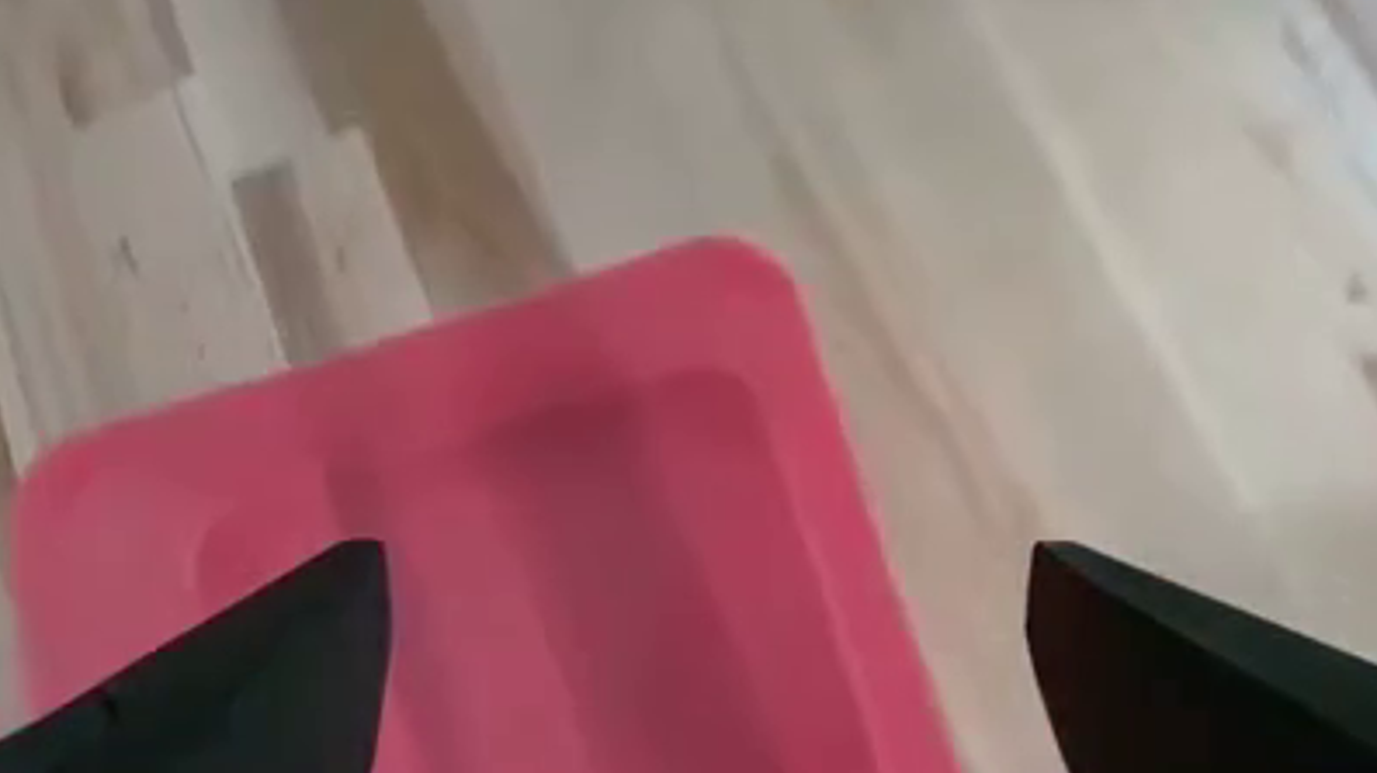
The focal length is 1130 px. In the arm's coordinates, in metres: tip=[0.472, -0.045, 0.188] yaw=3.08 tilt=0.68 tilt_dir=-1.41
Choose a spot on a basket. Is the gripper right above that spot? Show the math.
Basket: pixel (528, 629)
Going straight down, the gripper lands at: (798, 683)
Gap right in the image ≈ -0.071 m
Gap up in the image ≈ 0.015 m
Image right, in the arm's axes = (cos(yaw), sin(yaw)) = (cos(3.08), sin(3.08)) = (-0.998, 0.062)
Image up, in the arm's axes = (-sin(yaw), cos(yaw)) = (-0.062, -0.998)
Move = gap right * image right + gap up * image up = -0.071 * (-0.998, 0.062) + 0.015 * (-0.062, -0.998) = (0.070, -0.019) m
New position = tip + move = (0.472, -0.045) + (0.070, -0.019) = (0.542, -0.064) m
Length of the move = sqrt(0.070^2 + (-0.019)^2) = 0.073 m
Lined up (within 0.02 m)? 0.073 >= 0.02, so no
